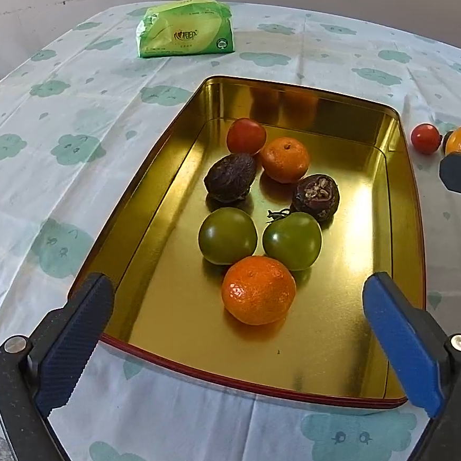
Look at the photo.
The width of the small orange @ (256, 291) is 4.0 cm.
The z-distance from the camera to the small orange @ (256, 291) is 16.3 cm.
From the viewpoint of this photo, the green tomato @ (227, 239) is 19.0 cm away.
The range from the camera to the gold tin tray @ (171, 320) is 18.1 cm.
